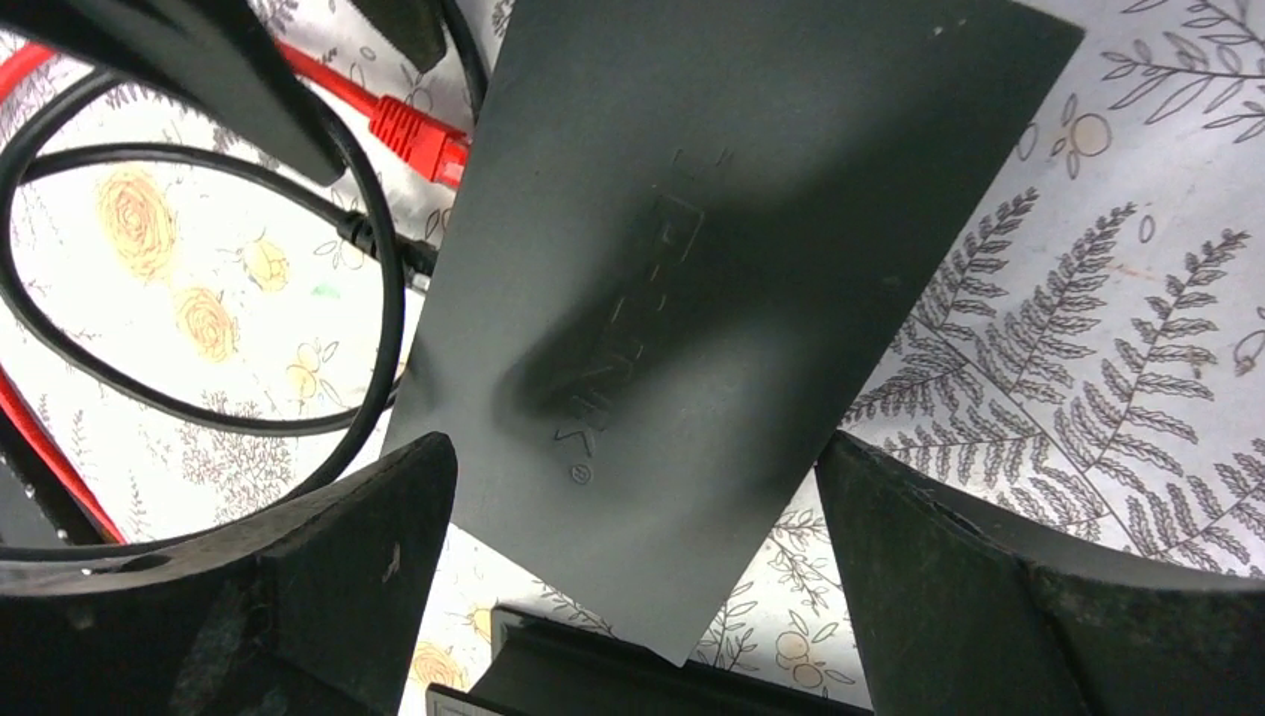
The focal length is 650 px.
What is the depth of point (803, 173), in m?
0.12
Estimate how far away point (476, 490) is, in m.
0.17
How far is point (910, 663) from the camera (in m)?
0.10
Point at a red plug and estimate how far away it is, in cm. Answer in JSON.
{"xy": [428, 142], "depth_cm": 15.6}
